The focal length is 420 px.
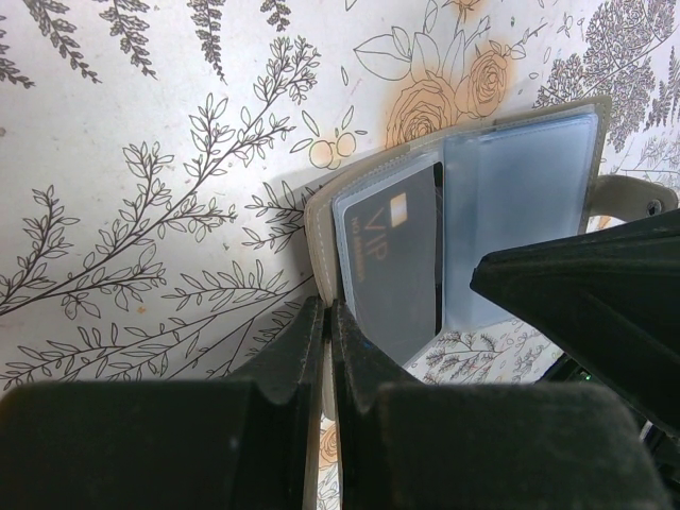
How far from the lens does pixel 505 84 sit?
0.595ft

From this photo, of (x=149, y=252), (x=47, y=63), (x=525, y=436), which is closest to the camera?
(x=525, y=436)

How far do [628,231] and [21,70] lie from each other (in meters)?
0.169

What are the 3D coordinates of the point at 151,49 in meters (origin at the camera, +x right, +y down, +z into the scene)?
(-0.043, -0.050, 0.098)

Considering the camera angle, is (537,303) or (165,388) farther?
(537,303)

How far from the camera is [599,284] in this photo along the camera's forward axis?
132mm

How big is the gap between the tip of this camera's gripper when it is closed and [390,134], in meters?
0.068

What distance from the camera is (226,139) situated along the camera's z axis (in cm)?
11.6

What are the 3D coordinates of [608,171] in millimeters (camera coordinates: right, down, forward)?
(186, -58, 277)

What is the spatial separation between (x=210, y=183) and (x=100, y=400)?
9.3cm

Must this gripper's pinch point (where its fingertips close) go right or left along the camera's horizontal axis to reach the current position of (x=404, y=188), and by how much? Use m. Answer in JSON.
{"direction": "right", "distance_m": 0.028}

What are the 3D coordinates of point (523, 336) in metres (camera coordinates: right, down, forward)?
(0.131, 0.053, 0.283)

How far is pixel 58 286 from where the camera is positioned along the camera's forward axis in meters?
0.103

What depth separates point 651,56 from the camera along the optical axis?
10.17 inches

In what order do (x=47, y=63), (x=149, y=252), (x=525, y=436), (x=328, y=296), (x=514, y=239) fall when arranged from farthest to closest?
(x=514, y=239) → (x=328, y=296) → (x=149, y=252) → (x=47, y=63) → (x=525, y=436)

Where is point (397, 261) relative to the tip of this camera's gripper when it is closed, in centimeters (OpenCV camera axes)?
(2.7, -1.7, 1.0)

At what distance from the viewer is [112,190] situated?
103 millimetres

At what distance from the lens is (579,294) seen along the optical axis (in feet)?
0.455

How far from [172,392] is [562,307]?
5.72 inches

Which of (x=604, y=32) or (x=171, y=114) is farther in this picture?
(x=604, y=32)

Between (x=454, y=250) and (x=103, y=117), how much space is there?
14.0 cm

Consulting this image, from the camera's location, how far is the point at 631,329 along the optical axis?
0.427 ft

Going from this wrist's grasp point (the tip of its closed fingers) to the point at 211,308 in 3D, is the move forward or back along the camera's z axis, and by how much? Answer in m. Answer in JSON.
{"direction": "back", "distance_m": 0.018}

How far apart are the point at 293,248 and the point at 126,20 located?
0.256ft

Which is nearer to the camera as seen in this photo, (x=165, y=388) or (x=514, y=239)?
(x=165, y=388)

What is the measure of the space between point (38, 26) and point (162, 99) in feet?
0.089

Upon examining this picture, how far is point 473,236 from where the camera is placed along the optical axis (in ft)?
0.595
